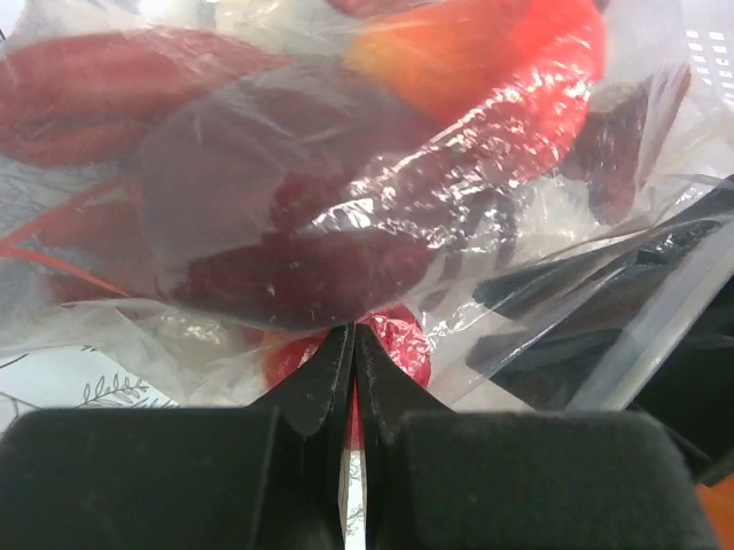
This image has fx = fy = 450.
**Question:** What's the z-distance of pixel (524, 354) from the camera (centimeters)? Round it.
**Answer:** Maybe 16 centimeters.

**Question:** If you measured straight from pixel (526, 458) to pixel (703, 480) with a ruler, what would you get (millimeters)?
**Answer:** 157 millimeters or so.

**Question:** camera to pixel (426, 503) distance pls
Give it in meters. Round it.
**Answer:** 0.03 meters.

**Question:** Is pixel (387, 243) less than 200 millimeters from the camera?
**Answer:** yes

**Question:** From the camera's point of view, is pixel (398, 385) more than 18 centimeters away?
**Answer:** no

